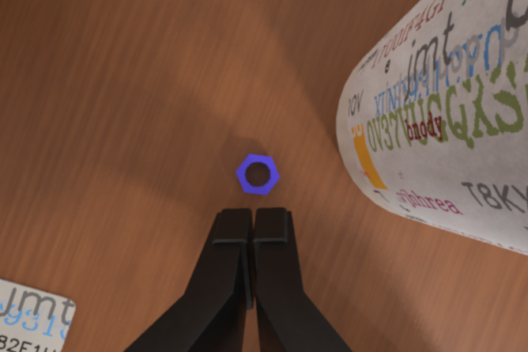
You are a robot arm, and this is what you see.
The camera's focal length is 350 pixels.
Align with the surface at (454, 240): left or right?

Right.

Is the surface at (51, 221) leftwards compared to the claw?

Yes.

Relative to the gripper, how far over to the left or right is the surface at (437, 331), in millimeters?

Right 66 millimeters.

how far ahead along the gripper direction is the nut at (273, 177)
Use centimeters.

2.3 centimeters.

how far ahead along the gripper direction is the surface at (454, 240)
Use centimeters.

2.4 centimeters.

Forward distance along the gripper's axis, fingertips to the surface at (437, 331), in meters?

0.008 meters.

